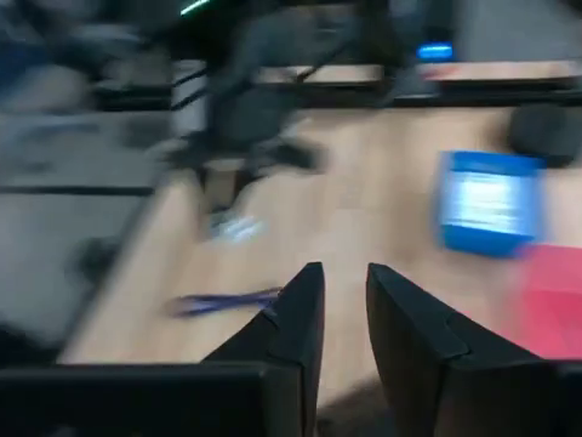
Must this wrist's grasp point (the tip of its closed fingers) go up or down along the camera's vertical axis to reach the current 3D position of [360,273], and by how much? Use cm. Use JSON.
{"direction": "down", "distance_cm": 5.1}

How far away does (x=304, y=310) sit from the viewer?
0.076 metres

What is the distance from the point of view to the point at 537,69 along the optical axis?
0.785m

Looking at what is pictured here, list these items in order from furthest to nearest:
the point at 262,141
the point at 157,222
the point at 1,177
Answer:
1. the point at 1,177
2. the point at 157,222
3. the point at 262,141

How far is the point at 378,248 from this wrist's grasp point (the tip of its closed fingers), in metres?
0.423

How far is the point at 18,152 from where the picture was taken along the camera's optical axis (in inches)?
87.70

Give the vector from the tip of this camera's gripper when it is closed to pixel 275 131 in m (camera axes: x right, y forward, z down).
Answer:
(-0.031, 0.261, -0.099)

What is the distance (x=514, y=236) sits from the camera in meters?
0.436

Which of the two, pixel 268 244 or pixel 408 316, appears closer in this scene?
pixel 408 316

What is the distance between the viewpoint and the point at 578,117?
632 millimetres

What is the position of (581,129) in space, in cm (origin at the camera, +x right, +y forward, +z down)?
(46.7, 60.3, -14.3)

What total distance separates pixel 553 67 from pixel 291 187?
629 mm

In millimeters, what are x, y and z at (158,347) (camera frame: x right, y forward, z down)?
(-150, 456, 146)

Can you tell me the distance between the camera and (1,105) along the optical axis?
2517mm

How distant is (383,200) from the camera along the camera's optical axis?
0.581 m

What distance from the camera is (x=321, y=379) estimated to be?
408mm

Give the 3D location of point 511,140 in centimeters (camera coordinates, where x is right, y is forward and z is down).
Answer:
(35.2, 60.8, -12.5)

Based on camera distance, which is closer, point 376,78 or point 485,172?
point 485,172

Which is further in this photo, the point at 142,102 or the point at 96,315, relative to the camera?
the point at 142,102

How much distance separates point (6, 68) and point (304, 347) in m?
2.899

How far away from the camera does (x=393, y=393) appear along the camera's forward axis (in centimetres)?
8.4

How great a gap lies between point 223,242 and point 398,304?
493mm

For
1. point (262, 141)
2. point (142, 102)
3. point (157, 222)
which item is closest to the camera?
point (262, 141)

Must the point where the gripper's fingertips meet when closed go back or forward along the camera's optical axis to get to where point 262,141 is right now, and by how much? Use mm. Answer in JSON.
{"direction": "forward", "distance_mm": 260}

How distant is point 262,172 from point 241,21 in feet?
0.454

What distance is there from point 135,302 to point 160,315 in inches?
1.64
